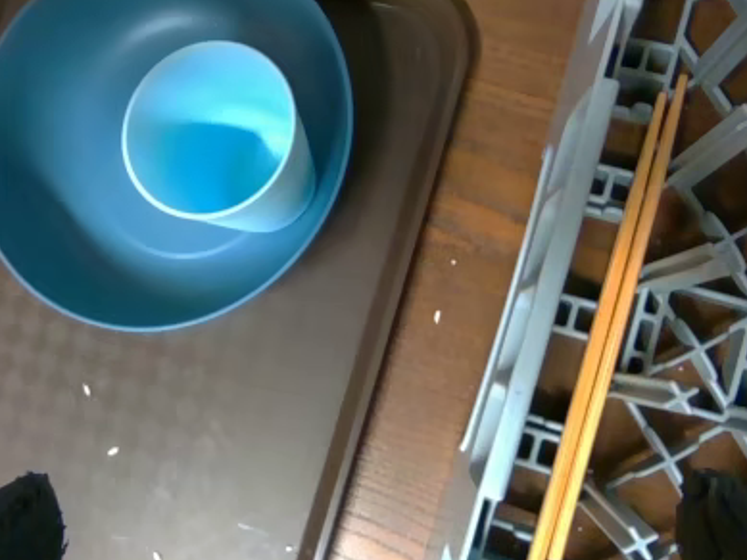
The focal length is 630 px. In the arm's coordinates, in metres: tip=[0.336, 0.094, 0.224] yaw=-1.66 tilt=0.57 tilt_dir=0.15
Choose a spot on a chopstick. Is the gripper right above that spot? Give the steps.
Chopstick: at (580, 451)
Spot straight below the gripper: (422, 419)
Offset right in the image ≈ 0.064 m
Offset up in the image ≈ -0.005 m
Image right, in the arm's axes = (cos(yaw), sin(yaw)) = (cos(-1.66), sin(-1.66)) = (-0.089, -0.996)
Image up, in the arm's axes = (-sin(yaw), cos(yaw)) = (0.996, -0.089)
Move = offset right × image right + offset up × image up = 0.064 × (-0.089, -0.996) + (-0.005) × (0.996, -0.089) = (-0.011, -0.063) m
Goal = tip + move = (0.336, 0.094) + (-0.011, -0.063) = (0.325, 0.031) m
Length of the move = √((-0.011)² + (-0.063)²) = 0.064 m
Lined up (within 0.02 m)? 0.064 ≥ 0.02, so no
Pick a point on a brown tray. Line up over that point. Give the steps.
Brown tray: at (189, 426)
Spot straight below the gripper: (422, 419)
Offset right in the image ≈ -0.126 m
Offset up in the image ≈ -0.006 m
Image right, in the arm's axes = (cos(yaw), sin(yaw)) = (cos(-1.66), sin(-1.66)) = (-0.089, -0.996)
Image up, in the arm's axes = (-sin(yaw), cos(yaw)) = (0.996, -0.089)
Move = offset right × image right + offset up × image up = -0.126 × (-0.089, -0.996) + (-0.006) × (0.996, -0.089) = (0.005, 0.126) m
Goal = tip + move = (0.336, 0.094) + (0.005, 0.126) = (0.341, 0.220) m
Length of the move = √(0.005² + 0.126²) = 0.126 m
Lined up already (within 0.02 m)? 0.126 ≥ 0.02, so no
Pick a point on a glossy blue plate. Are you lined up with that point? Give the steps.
Glossy blue plate: at (141, 271)
Spot straight below the gripper: (422, 419)
Offset right in the image ≈ -0.154 m
Offset up in the image ≈ 0.079 m
Image right, in the arm's axes = (cos(yaw), sin(yaw)) = (cos(-1.66), sin(-1.66)) = (-0.089, -0.996)
Image up, in the arm's axes = (-sin(yaw), cos(yaw)) = (0.996, -0.089)
Move = offset right × image right + offset up × image up = -0.154 × (-0.089, -0.996) + 0.079 × (0.996, -0.089) = (0.092, 0.146) m
Goal = tip + move = (0.336, 0.094) + (0.092, 0.146) = (0.428, 0.240) m
Length of the move = √(0.092² + 0.146²) = 0.173 m
Lined up (within 0.02 m)? 0.173 ≥ 0.02, so no
